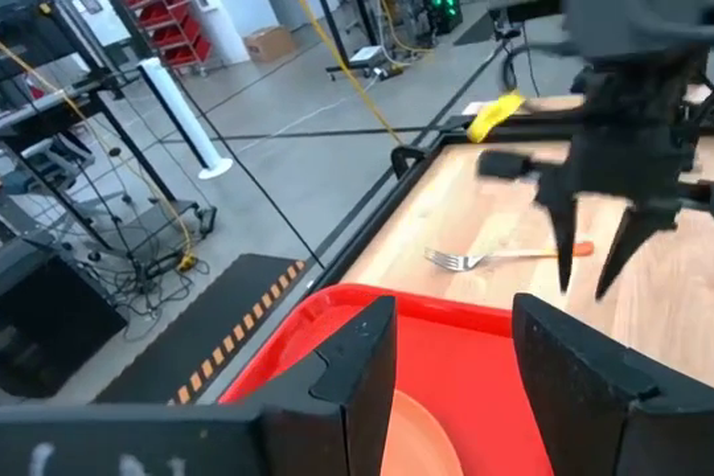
To be in line with the tray at [456, 361], the fingertips should slide 1.2 inches right.
To be aimed dead at the tray at [456, 361], I should move in my camera view down.
The along-axis distance from the fingertips to the tray at [456, 361] works out to 11.2 inches.
